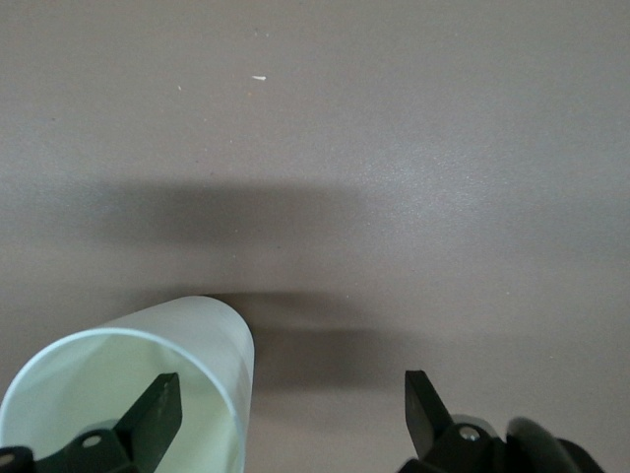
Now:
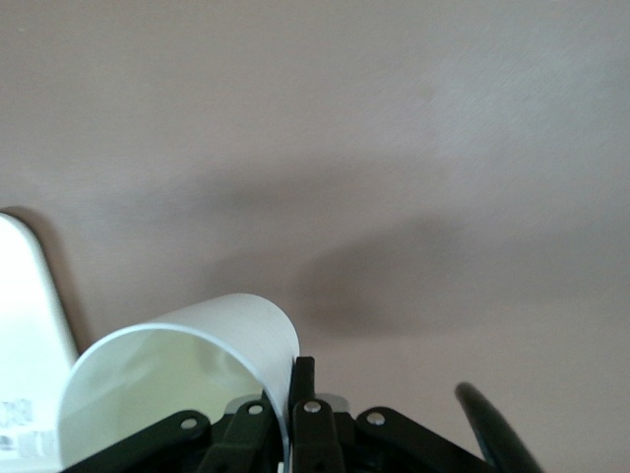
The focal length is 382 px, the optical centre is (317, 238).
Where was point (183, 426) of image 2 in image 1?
on the gripper
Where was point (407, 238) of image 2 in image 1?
[52, 297]
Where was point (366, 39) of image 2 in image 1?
[47, 58]
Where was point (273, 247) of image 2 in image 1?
out of view
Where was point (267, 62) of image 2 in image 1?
out of view
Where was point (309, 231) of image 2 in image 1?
out of view
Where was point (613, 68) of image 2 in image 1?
[297, 171]
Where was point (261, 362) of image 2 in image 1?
moved
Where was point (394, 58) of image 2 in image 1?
[74, 89]
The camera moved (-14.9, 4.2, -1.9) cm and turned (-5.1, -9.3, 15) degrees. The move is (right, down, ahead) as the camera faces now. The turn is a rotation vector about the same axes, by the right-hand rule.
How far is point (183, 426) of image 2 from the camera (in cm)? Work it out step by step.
In image 1: it moves with the camera, so can't triangulate
Depth by eye ≈ 10.7 cm
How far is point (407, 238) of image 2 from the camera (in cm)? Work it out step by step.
In image 1: (52, 297)
Lens distortion: small
Corrected for the turn = (52, 297) rotated by (5.1, 9.3, -15) degrees = (155, 311)
Shift in x = 155 - 407 = -252 px
Pixels from centre = 155 - 317 = -162 px
Depth = (focal length · move right - pixels from centre · move ahead) / shift = (382 · (-14.9) - (-162) · (-1.9)) / (-252) = (-5691.8 - 307.8) / (-252) = -5999.6 / (-252) = 23.8 cm
